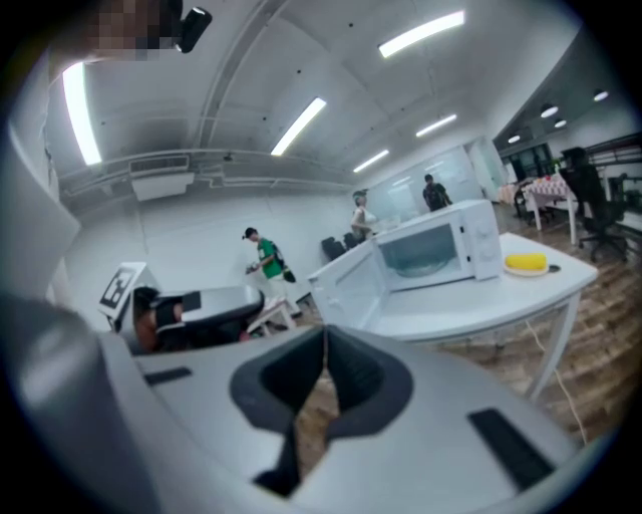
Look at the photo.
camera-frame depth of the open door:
0.42 m.
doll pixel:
Not in the image.
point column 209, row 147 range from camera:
2.00 m.
